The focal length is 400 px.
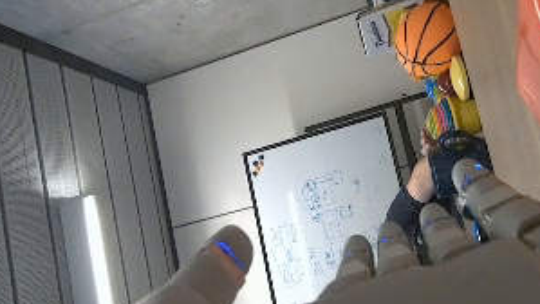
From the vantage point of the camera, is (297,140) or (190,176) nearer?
(297,140)

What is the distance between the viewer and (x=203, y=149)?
255.3 cm

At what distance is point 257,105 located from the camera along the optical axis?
2481 millimetres

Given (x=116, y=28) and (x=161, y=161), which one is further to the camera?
(x=161, y=161)

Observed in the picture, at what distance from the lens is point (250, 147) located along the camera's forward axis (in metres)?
2.462

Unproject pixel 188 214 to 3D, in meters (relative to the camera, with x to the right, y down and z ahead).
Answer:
(-0.490, 0.359, 2.528)

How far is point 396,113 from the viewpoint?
199.2cm

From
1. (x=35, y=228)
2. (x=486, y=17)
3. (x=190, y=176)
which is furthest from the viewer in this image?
(x=190, y=176)

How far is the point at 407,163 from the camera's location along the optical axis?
1.933m

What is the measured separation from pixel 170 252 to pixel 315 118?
3.752 feet

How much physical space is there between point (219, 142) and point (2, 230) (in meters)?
1.204

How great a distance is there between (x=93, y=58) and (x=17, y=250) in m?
1.026

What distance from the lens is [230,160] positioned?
8.171 feet

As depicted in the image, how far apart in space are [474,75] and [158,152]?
2.375 meters

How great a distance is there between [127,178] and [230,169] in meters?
0.575

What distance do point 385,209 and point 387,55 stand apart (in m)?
0.853

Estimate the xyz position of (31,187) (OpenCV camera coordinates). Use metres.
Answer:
(-0.969, 0.138, 1.751)

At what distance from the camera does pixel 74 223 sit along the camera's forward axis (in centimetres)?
182.6

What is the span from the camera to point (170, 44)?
7.534 feet

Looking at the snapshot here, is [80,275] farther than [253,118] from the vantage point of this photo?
No

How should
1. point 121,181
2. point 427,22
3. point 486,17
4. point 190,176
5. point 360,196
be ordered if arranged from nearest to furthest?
point 486,17 < point 427,22 < point 360,196 < point 121,181 < point 190,176

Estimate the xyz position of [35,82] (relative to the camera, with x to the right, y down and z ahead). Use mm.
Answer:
(-1035, -280, 1916)

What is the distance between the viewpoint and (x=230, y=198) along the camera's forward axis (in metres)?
2.461
